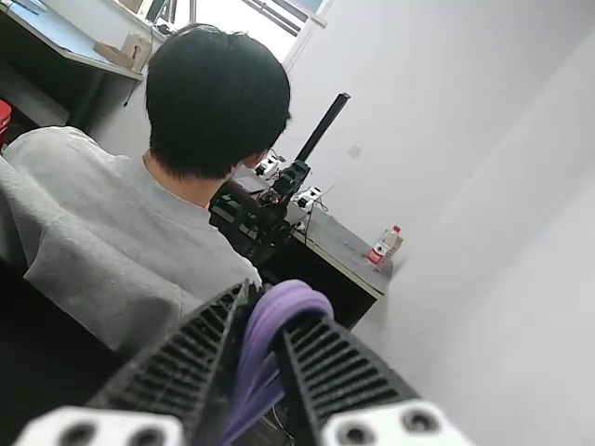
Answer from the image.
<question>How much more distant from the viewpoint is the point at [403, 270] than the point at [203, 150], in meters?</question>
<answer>1.63m</answer>
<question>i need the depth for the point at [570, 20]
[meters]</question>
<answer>1.95m</answer>
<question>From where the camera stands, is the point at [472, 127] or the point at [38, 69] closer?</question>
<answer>the point at [472, 127]</answer>
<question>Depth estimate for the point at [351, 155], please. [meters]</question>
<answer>2.28m</answer>
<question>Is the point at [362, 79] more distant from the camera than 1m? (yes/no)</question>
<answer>yes</answer>
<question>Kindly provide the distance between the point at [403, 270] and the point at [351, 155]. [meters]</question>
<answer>0.67m</answer>
